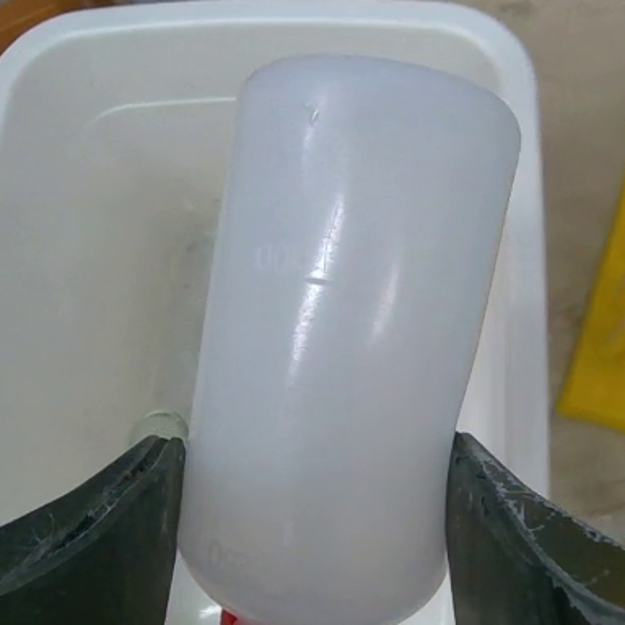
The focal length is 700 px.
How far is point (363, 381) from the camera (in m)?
0.121
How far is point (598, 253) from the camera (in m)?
0.432
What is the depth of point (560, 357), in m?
0.417
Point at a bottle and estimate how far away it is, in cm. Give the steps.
Position in the image: (376, 142)
Edge pixels: (197, 370), (457, 413)
Size in pixels = √((457 − 197)² + (413 − 370)²) = 264 px
True size ≈ 4.9 cm
Distance = focal length × true size ÷ size in pixels = 700 × 4.9 ÷ 264 = 13.0 cm
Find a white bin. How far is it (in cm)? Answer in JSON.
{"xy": [69, 285], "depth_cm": 34.1}
